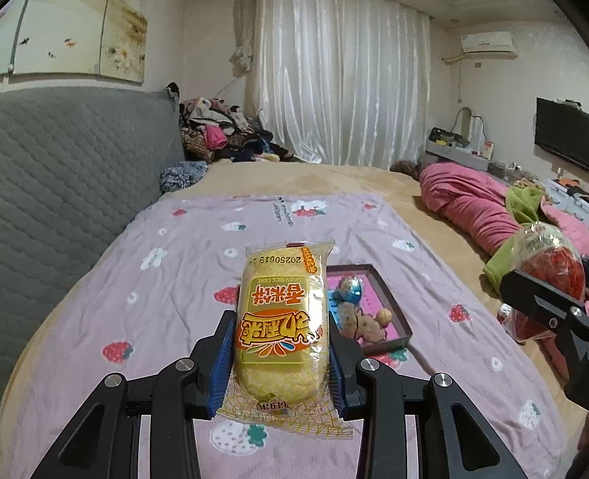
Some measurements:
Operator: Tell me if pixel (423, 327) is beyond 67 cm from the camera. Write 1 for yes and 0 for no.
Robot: 0
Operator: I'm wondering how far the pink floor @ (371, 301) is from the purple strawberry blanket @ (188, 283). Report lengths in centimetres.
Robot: Around 40.8 cm
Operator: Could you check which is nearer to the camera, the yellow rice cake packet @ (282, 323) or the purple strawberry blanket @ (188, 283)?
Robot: The yellow rice cake packet
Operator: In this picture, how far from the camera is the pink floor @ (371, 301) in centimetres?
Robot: Around 50.8 cm
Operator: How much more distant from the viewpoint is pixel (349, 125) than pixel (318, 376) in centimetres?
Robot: Around 246.0 cm
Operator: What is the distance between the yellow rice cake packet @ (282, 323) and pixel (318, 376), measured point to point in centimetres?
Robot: Around 2.6 cm
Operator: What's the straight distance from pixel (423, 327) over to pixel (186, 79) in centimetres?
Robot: Around 290.1 cm
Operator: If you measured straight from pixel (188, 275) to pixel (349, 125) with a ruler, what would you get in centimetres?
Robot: Around 257.4 cm
